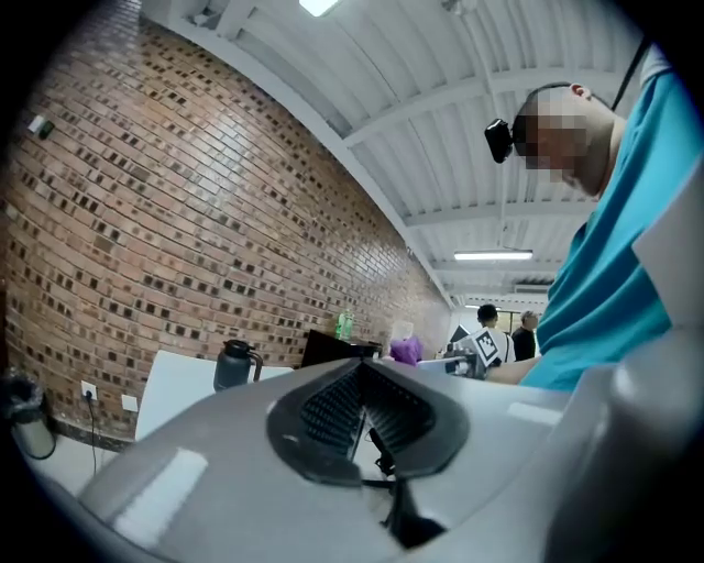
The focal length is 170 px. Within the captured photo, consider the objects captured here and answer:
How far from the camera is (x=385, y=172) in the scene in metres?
1.799

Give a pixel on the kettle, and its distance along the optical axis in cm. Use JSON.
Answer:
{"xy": [233, 365], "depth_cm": 49.0}

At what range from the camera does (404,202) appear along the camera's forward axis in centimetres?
222.2

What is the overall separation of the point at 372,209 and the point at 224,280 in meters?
1.511

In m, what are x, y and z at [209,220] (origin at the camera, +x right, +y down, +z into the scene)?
(-0.744, -0.305, 0.664)

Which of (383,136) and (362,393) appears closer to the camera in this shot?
(362,393)

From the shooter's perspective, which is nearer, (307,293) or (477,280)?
(307,293)

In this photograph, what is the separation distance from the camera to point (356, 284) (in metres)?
1.556

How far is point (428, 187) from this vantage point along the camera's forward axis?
6.056ft

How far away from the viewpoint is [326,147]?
1.201 m

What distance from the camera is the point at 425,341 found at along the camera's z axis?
331.9 cm

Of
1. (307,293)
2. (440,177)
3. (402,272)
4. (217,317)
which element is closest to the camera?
(217,317)

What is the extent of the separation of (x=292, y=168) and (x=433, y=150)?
1407 millimetres

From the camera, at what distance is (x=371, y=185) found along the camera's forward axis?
65.89 inches

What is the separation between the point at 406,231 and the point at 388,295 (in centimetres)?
101.9

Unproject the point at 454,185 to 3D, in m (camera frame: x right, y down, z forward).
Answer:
(1.193, -1.140, 1.669)

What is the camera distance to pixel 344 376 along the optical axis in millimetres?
89

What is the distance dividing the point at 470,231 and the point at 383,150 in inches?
72.64
